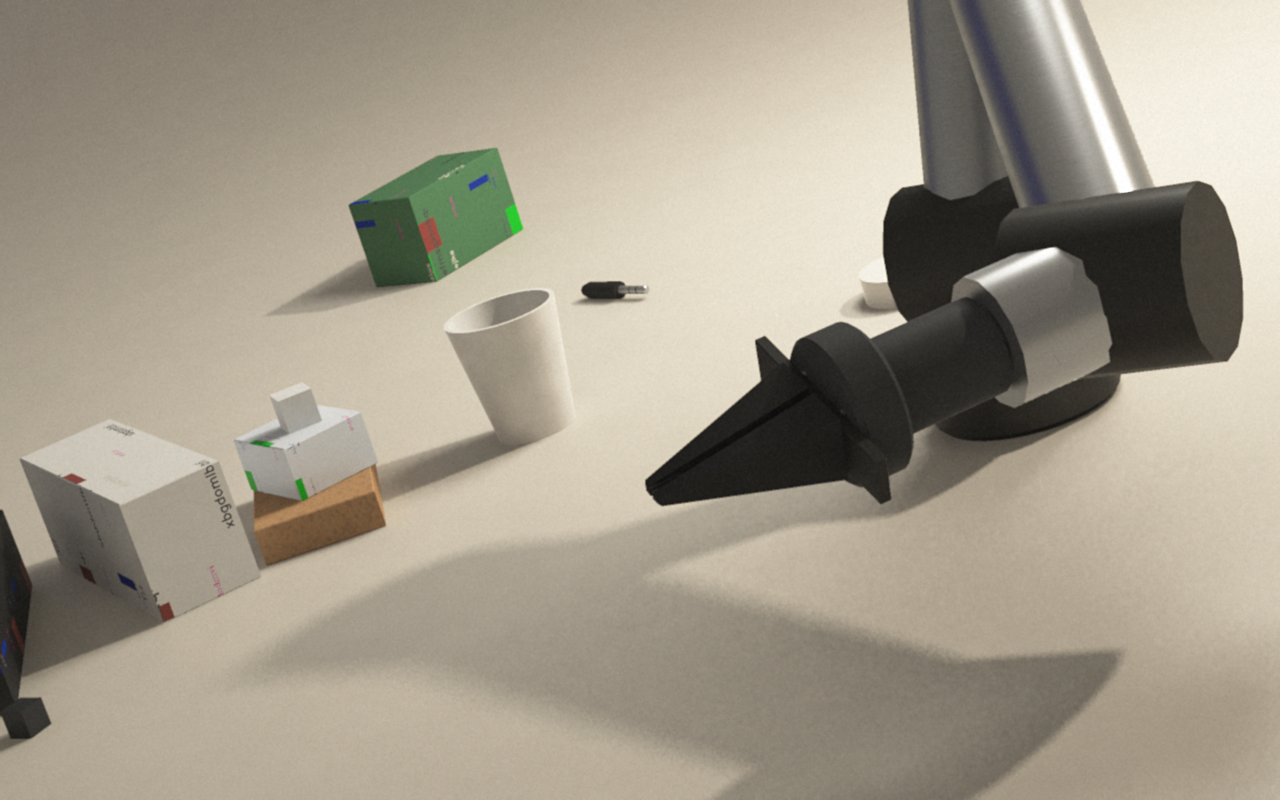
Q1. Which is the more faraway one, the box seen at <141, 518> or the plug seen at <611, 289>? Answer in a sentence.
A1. Between the box seen at <141, 518> and the plug seen at <611, 289>, the more distant from the lens is the plug.

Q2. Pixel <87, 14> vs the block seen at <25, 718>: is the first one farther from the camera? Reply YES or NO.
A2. YES

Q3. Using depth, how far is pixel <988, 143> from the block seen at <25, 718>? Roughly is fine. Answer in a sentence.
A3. The straight-line distance between pixel <988, 143> and the block seen at <25, 718> is 62 cm.

